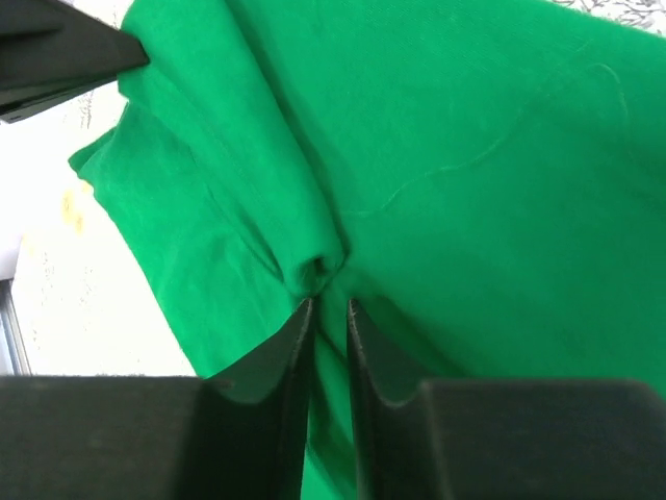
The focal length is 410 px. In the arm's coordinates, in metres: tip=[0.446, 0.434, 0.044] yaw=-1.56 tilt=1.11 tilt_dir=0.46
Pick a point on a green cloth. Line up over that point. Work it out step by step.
Green cloth: pixel (442, 161)
Spot straight below the gripper: (355, 305)
Gap right in the picture ≈ 0.040 m
Gap up in the picture ≈ 0.049 m
Picture right, in the arm's axes = (cos(yaw), sin(yaw)) = (cos(-1.56), sin(-1.56)) = (0.011, -1.000)
Picture up, in the arm's axes = (-sin(yaw), cos(yaw)) = (1.000, 0.011)
Move = gap right · picture right + gap up · picture up = 0.040 · (0.011, -1.000) + 0.049 · (1.000, 0.011) = (0.049, -0.039) m
Target = tip + move = (0.446, 0.434) + (0.049, -0.039) = (0.495, 0.395) m
Distance to move = √(0.049² + (-0.039)²) = 0.063 m
Lined up before the move (within 0.02 m)? 0.063 ≥ 0.02, so no
